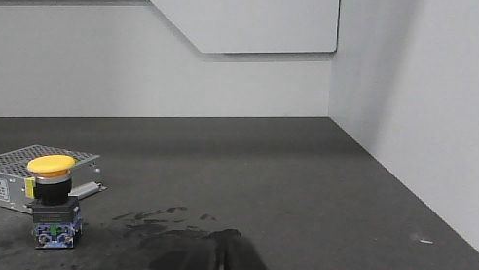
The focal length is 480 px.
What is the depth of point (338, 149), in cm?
73.3
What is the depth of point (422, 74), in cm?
53.7
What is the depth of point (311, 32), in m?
0.925
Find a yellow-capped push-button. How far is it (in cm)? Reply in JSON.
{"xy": [47, 166], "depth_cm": 40.2}
